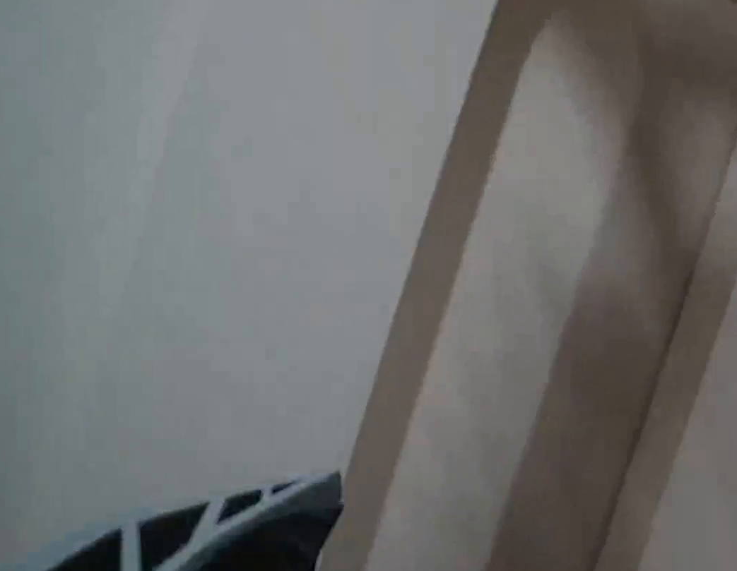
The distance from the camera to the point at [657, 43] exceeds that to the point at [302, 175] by 0.26 meters.
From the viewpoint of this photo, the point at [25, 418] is 1.52 meters away.
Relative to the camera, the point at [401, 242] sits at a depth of 1.39 meters.
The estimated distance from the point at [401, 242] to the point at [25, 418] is 0.85 meters.
